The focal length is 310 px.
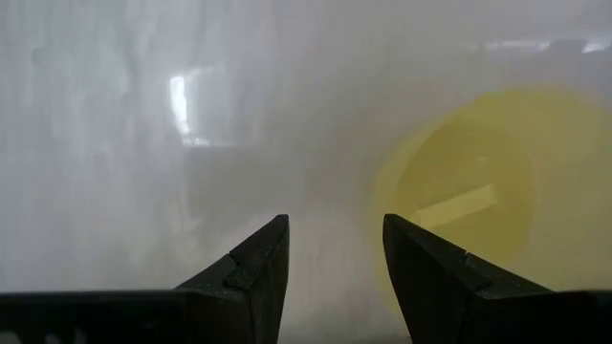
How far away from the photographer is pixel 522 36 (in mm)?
161

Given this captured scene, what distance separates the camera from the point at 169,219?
15.3 centimetres

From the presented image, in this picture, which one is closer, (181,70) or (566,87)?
(181,70)

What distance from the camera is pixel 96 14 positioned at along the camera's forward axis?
135mm

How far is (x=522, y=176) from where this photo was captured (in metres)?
0.17

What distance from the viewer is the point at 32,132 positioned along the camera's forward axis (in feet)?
0.46

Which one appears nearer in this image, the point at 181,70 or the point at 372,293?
the point at 181,70

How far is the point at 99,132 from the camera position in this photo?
0.467ft

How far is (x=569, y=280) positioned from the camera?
0.19 meters

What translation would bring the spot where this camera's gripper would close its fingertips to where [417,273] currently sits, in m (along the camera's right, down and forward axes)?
(0.018, 0.007, -0.029)

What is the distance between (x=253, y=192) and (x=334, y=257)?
0.184 feet

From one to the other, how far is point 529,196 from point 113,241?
22.4 centimetres

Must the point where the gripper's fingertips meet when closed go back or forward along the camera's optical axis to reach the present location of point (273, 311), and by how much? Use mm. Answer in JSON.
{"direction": "back", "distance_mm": 29}

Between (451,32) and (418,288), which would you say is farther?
(451,32)

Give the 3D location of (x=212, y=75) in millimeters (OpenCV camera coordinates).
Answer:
(-45, -47, 144)

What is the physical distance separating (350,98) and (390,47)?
0.03 m

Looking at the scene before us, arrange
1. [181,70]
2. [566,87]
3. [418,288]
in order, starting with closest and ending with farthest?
[418,288] → [181,70] → [566,87]

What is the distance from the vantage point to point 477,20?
15.6 cm

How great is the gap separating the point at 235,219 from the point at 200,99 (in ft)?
0.20

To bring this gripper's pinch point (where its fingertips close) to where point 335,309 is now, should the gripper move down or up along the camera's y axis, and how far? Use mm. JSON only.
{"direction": "down", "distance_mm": 56}

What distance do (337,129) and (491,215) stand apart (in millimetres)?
102

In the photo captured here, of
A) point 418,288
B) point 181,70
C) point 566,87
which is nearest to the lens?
point 418,288

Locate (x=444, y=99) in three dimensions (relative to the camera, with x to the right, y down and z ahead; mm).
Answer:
(71, -39, 161)

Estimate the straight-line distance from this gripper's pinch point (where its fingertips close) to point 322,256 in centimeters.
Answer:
6.2

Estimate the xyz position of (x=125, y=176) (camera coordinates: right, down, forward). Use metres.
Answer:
(-0.088, 0.001, 0.147)

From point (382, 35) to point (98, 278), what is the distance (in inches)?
7.30

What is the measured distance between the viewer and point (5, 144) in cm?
13.8
